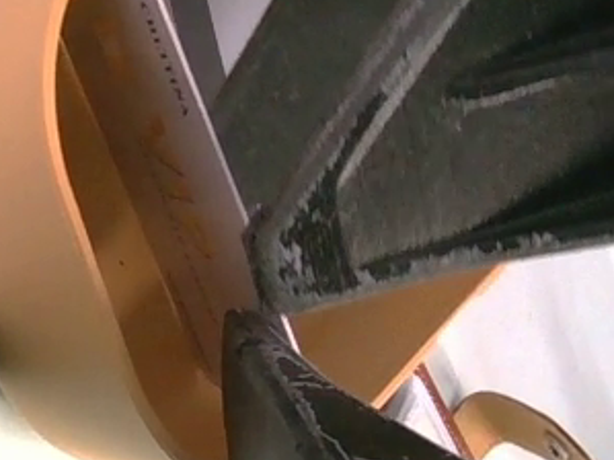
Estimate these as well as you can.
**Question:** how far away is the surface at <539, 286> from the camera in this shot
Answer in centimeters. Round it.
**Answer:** About 36 centimeters

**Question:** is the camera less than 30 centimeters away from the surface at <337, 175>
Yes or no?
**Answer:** Yes

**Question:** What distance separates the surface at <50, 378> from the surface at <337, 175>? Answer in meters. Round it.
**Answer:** About 0.05 meters

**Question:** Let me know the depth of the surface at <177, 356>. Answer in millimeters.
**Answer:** About 177 millimeters

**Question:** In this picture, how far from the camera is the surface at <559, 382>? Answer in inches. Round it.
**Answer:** About 14 inches

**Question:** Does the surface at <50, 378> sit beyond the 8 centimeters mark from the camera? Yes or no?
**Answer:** Yes

